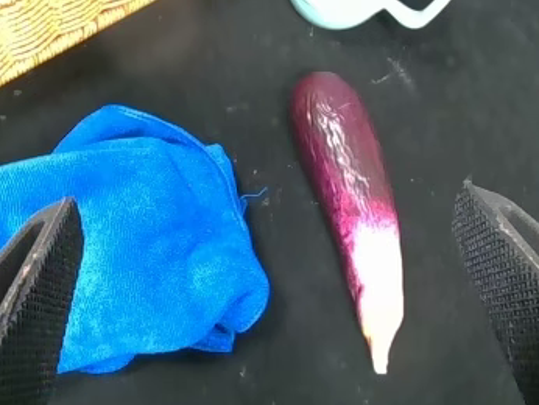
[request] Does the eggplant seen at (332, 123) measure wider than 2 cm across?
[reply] yes
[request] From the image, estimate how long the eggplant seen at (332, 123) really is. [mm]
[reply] 150
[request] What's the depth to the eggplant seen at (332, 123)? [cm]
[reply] 27.8
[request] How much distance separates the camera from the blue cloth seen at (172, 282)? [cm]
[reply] 23.7
